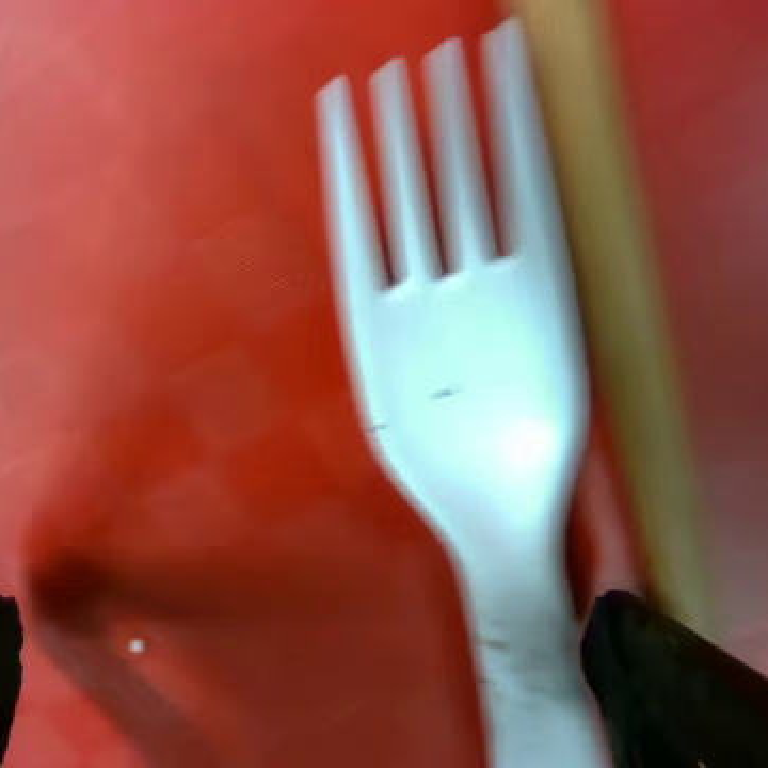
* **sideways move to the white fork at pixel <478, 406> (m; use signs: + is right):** +0.021
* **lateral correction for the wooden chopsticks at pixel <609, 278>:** right
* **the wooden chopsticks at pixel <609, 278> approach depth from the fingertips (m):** 0.008
